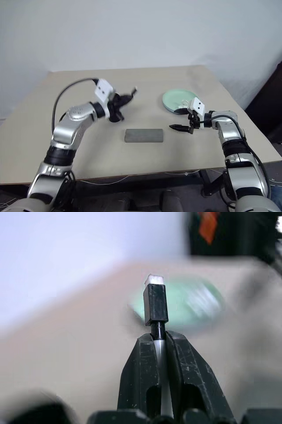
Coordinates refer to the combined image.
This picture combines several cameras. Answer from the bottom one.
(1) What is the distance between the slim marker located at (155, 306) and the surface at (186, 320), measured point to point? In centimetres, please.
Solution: approximately 27.5 centimetres
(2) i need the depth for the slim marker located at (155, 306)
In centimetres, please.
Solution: approximately 10.4 centimetres
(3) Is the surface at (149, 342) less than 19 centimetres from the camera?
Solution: yep
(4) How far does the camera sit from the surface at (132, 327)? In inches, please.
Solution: approximately 15.7 inches
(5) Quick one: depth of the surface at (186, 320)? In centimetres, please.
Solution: approximately 36.5 centimetres
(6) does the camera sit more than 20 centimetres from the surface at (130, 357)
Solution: nope
